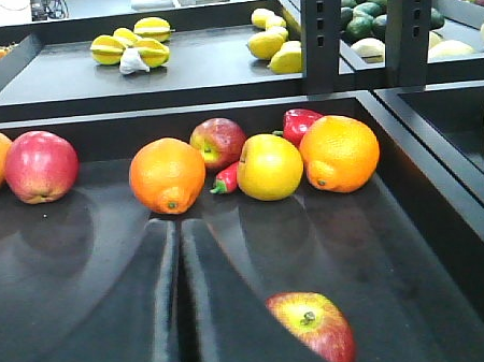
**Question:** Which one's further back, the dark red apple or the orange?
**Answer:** The orange

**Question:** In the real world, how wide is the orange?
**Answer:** 92 mm

